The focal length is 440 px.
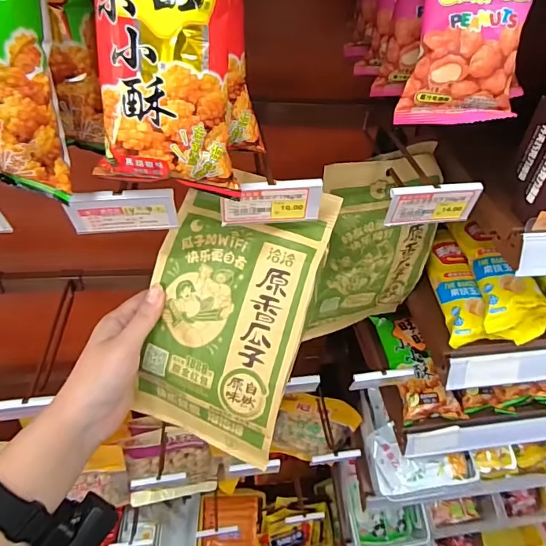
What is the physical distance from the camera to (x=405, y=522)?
1.00 metres

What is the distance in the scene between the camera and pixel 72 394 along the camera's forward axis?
1.279ft

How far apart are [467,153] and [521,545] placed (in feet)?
4.18

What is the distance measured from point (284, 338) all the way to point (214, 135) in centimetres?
18.0

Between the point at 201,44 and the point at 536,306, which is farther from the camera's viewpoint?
the point at 536,306

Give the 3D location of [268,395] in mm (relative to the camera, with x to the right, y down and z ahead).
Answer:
(-2, 99, 387)

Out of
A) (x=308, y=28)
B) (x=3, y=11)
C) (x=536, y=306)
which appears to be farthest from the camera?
(x=308, y=28)

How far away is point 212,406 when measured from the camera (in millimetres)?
412

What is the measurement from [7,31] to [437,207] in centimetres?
33.9

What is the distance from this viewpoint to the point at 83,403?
384mm

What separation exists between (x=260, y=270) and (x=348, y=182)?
0.14 metres

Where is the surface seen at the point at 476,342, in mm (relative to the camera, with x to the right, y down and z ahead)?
(248, 80, 536)

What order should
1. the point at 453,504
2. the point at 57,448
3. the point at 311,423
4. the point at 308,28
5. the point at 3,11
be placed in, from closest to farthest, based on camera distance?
the point at 3,11 < the point at 57,448 < the point at 308,28 < the point at 311,423 < the point at 453,504

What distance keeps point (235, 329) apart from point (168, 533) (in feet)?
3.50

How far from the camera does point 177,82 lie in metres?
0.25

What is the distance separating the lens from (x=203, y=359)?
1.332ft

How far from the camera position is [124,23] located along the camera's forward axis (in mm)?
238

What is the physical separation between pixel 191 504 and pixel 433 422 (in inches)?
32.85

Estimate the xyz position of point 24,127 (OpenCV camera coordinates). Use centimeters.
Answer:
(-14.9, -9.0, 26.6)

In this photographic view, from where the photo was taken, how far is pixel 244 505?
126.7 centimetres

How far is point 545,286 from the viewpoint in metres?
0.53

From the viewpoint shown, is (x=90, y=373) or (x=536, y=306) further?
(x=536, y=306)

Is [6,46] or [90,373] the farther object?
[90,373]
